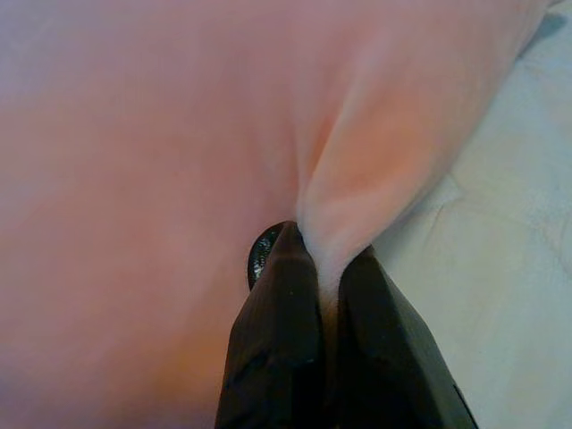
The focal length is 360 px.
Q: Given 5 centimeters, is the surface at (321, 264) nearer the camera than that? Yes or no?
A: No
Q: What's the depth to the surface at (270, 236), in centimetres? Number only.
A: 8.5
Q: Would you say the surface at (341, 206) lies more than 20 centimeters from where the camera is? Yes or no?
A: No
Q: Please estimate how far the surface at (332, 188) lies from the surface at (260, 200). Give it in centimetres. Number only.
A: 2.6
